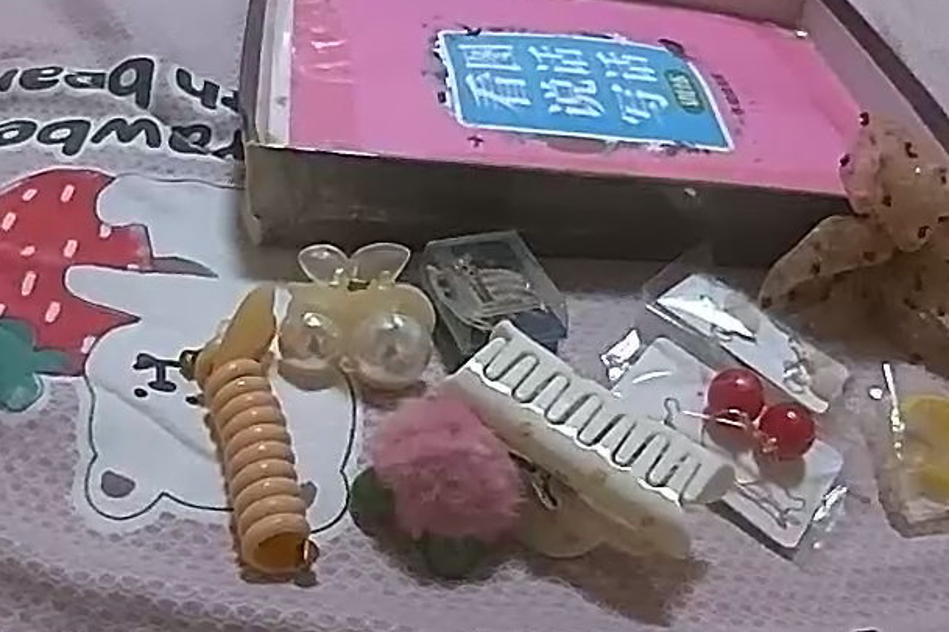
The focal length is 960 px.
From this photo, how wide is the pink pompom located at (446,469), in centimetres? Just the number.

3

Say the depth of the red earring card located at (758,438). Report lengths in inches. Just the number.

10

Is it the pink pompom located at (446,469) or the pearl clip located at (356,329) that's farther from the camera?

pearl clip

